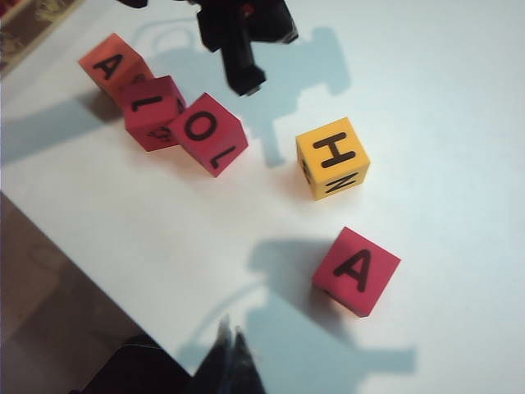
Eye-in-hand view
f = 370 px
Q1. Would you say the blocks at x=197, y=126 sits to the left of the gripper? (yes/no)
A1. Yes

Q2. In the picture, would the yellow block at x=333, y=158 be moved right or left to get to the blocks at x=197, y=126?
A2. Left

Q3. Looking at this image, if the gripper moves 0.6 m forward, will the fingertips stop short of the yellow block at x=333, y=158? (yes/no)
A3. No

